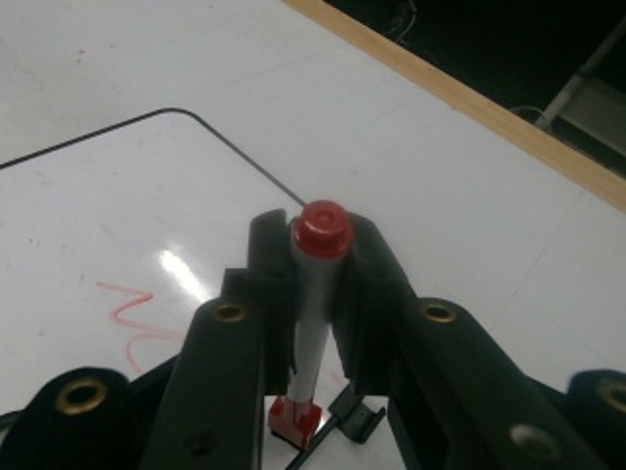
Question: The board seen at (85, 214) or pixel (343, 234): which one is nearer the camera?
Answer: Pixel (343, 234).

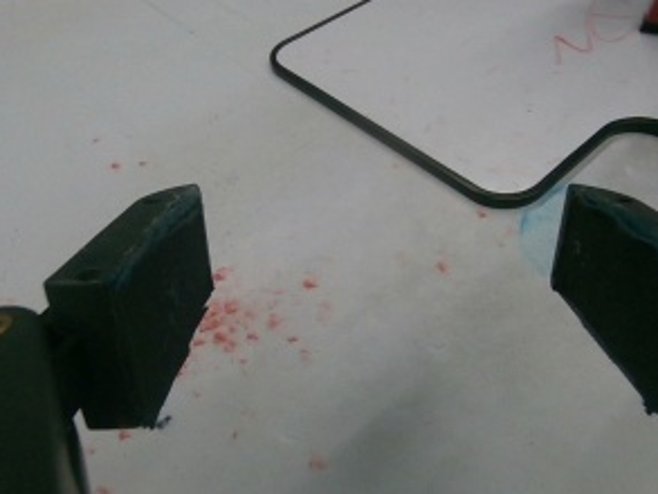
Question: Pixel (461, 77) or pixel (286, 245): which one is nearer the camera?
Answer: Pixel (286, 245).

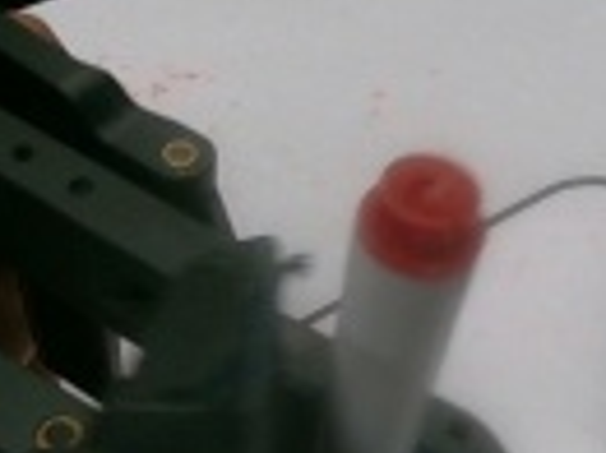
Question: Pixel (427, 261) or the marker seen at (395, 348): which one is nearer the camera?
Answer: Pixel (427, 261).

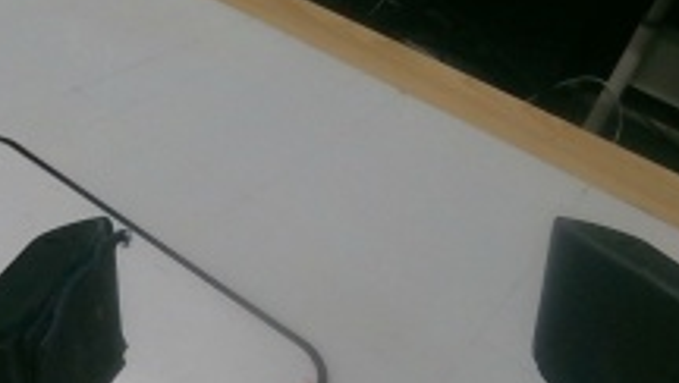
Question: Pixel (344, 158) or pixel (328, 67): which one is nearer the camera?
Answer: Pixel (344, 158).

